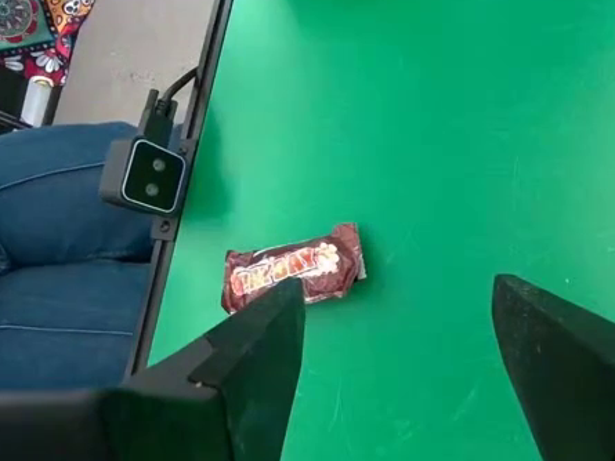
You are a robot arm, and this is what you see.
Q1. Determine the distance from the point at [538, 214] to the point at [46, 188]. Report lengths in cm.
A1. ~61.0 centimetres

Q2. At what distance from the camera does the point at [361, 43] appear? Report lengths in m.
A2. It's 0.301 metres away.

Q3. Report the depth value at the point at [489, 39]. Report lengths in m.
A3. The depth is 0.256 metres.

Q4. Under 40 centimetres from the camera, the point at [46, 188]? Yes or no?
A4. No.

